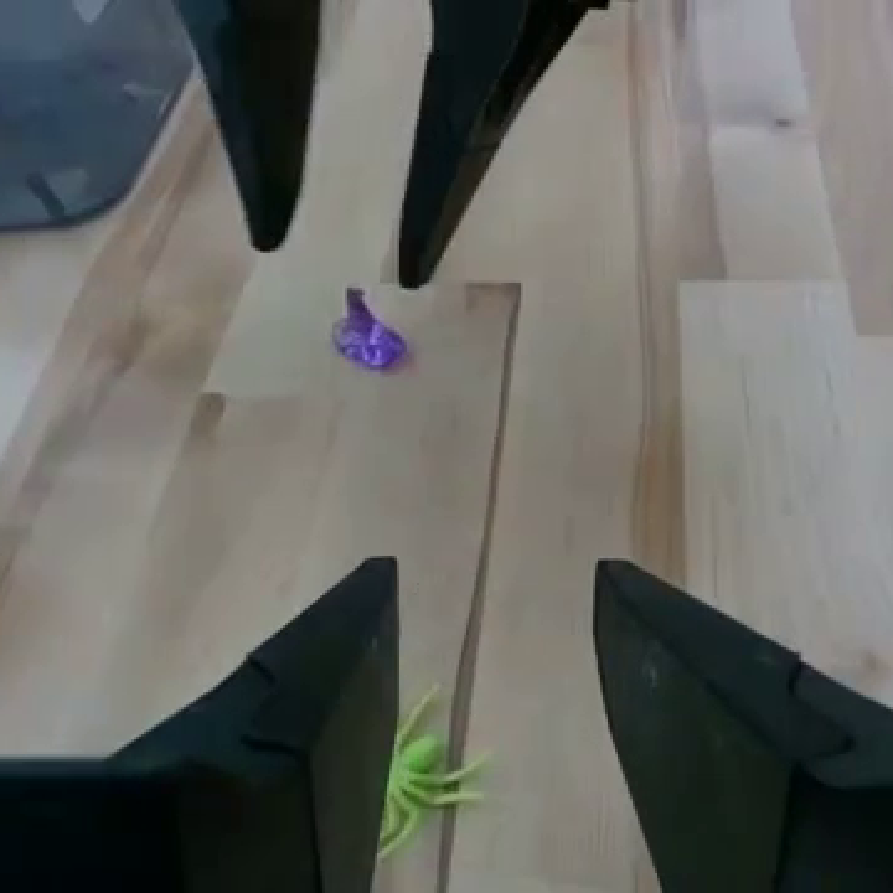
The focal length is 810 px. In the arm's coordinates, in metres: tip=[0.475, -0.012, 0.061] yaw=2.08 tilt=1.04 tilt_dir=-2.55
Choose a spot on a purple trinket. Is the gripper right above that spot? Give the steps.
Purple trinket: pixel (373, 346)
Spot straight below the gripper: (523, 750)
Offset right in the picture: about -0.034 m
Offset up in the picture: about 0.112 m
Picture right, in the arm's axes = (cos(yaw), sin(yaw)) = (cos(2.08), sin(2.08)) = (-0.487, 0.873)
Picture up, in the arm's axes = (-sin(yaw), cos(yaw)) = (-0.873, -0.487)
Move = offset right * picture right + offset up * picture up = -0.034 * (-0.487, 0.873) + 0.112 * (-0.873, -0.487) = (-0.081, -0.084) m
Goal = tip + move = (0.475, -0.012) + (-0.081, -0.084) = (0.394, -0.096) m
Length of the move = sqrt((-0.081)^2 + (-0.084)^2) = 0.117 m
Lined up (within 0.02 m)? 0.117 >= 0.02, so no
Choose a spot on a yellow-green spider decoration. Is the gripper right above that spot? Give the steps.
Yellow-green spider decoration: pixel (422, 785)
Spot straight below the gripper: (523, 750)
Offset right in the picture: about -0.020 m
Offset up in the picture: about -0.006 m
Picture right, in the arm's axes = (cos(yaw), sin(yaw)) = (cos(2.08), sin(2.08)) = (-0.487, 0.873)
Picture up, in the arm's axes = (-sin(yaw), cos(yaw)) = (-0.873, -0.487)
Move = offset right * picture right + offset up * picture up = -0.020 * (-0.487, 0.873) + (-0.006) * (-0.873, -0.487) = (0.015, -0.015) m
Goal = tip + move = (0.475, -0.012) + (0.015, -0.015) = (0.490, -0.027) m
Length of the move = sqrt(0.015^2 + (-0.015)^2) = 0.021 m
Lined up (within 0.02 m)? 0.021 >= 0.02, so no
